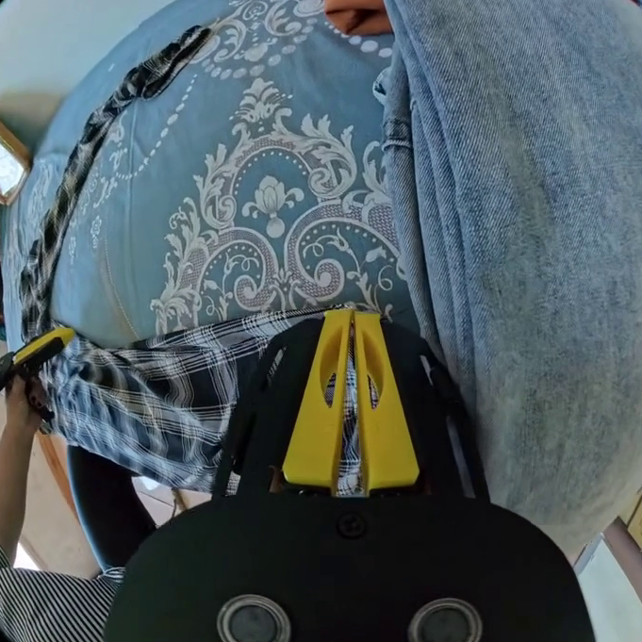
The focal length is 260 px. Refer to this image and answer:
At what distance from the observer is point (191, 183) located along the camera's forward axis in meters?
0.30

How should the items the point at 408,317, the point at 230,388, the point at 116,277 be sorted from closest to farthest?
the point at 408,317, the point at 230,388, the point at 116,277

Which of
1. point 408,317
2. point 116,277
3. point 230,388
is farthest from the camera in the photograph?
point 116,277

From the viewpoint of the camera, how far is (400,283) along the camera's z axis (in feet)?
0.79

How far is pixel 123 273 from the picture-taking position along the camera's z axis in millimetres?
361

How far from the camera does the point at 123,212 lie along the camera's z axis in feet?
1.17

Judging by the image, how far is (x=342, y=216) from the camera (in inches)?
9.84

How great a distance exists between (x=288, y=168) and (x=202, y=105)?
0.21 meters

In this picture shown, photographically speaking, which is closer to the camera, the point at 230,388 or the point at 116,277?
the point at 230,388

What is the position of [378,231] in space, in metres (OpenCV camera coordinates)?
(0.054, -0.086, 0.241)

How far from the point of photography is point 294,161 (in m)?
0.26

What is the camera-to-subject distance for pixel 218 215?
29.3 centimetres

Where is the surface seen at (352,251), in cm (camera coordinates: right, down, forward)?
(3.0, -6.8, 25.1)

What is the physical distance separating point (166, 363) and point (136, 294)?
12.1 centimetres

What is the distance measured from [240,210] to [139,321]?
23.6 cm

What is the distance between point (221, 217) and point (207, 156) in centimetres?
9.5

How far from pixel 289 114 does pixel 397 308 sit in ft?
0.85

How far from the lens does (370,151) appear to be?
0.772 ft

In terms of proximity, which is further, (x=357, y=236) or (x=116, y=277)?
(x=116, y=277)

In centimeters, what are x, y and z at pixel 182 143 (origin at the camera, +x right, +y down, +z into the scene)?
(-20.8, -25.4, 30.7)

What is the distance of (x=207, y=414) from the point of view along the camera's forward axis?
0.31 meters

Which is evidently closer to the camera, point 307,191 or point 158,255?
point 307,191

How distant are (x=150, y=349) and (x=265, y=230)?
24.6cm
